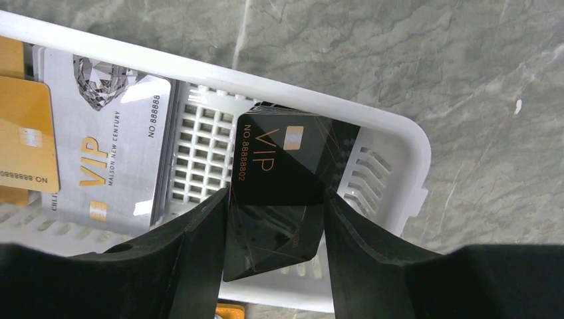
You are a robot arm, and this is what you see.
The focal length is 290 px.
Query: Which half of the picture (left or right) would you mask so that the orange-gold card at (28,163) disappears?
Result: Left.
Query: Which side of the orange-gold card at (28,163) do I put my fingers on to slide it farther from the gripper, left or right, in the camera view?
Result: Right.
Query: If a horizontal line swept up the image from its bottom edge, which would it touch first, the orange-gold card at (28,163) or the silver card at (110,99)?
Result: The orange-gold card.
